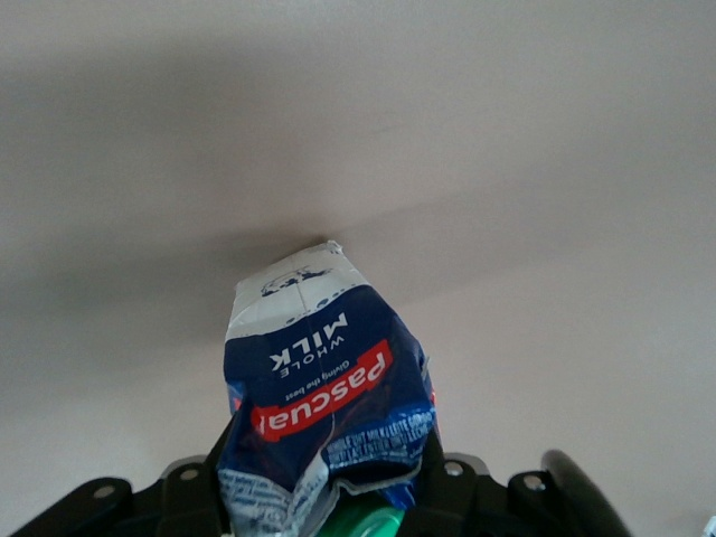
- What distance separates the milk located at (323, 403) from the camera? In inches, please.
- The camera is 4.5 in from the milk located at (323, 403).
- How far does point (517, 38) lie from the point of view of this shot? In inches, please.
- The depth is 10.2 in.
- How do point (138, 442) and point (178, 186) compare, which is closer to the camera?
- I'd say point (178, 186).
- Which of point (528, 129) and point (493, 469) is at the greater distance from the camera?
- Point (493, 469) sits farther back.
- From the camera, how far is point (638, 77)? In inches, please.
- Its depth is about 11.2 in.
